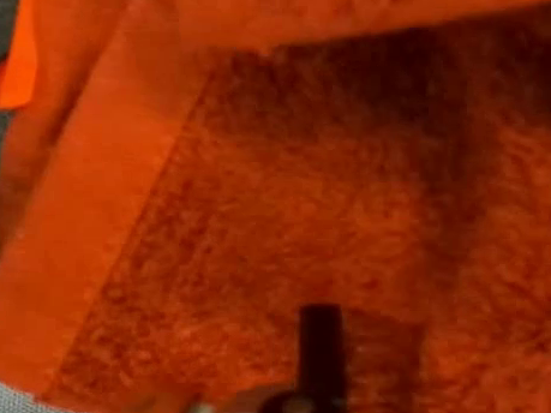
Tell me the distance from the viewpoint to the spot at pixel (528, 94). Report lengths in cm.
Around 14 cm.
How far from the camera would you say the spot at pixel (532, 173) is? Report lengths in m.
The spot at pixel (532, 173) sits about 0.14 m away.
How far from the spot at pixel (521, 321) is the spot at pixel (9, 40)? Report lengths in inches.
I'd say 4 in.
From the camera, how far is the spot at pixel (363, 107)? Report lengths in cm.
Looks like 15 cm.
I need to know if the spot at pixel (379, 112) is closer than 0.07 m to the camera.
nope
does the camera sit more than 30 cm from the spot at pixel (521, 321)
nope
